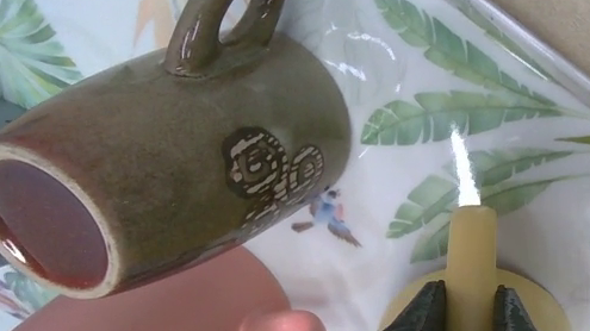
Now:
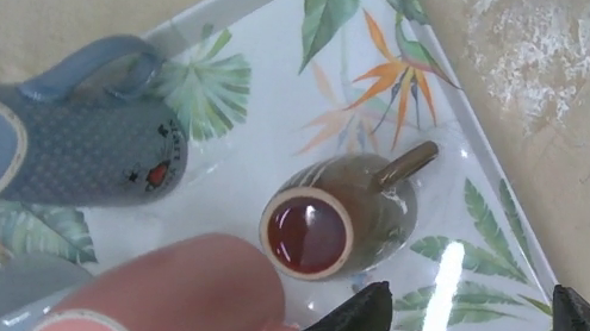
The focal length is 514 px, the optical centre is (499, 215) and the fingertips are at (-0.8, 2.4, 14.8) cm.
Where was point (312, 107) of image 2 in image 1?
[123, 5]
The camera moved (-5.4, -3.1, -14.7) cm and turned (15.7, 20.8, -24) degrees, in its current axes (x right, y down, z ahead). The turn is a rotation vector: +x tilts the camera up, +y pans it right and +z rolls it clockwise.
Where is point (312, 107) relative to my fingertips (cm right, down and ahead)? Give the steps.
In image 1: (123, 5)
Lens distortion: small
Without the rotation = (123, 5) rotated by (-15.7, -20.8, 24) degrees = (-47, -95)
Parallax in x = -47 − 312 = -359 px
Pixels from centre = -47 − 499 = -546 px
Depth = (focal length × move right − pixels from centre × move ahead) / parallax = (514 × (-5.4) − (-546) × (-14.7)) / (-359) = (-2775.6 − 8026.2) / (-359) = -10801.8 / (-359) = 30.1 cm
Right of the camera = (x − centre x) × depth / focal length = (312 − 499) × 30.1 / 514 = -11.0 cm
Down from the camera = (y − centre y) × depth / focal length = (107 − 215) × 30.1 / 514 = -6.3 cm
From the fingertips = (right, down, depth) − fingertips = (-11.0, -6.3, 30.1) − (-0.8, 2.4, 14.8) = (-10.2, -8.7, 15.3) cm
Between the fingers? no
